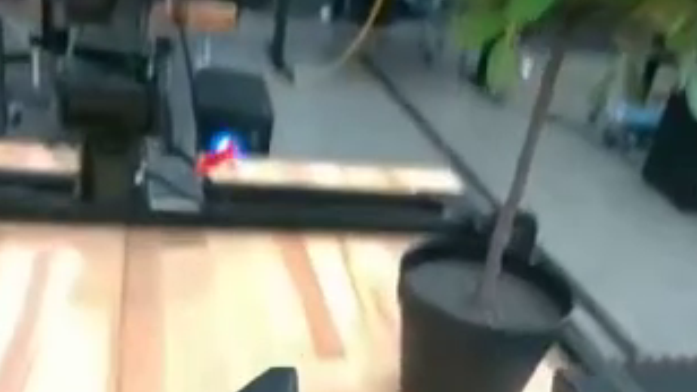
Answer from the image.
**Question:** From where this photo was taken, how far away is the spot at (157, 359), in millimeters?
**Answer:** 511 millimeters

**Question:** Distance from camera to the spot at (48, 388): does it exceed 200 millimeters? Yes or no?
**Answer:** yes

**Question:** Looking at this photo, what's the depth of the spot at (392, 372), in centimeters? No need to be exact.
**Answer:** 54 centimeters

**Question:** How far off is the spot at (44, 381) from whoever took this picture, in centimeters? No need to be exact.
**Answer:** 47 centimeters

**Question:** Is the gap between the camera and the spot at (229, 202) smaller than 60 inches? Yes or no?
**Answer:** yes

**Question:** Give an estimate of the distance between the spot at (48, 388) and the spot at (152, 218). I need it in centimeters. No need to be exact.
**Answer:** 24 centimeters

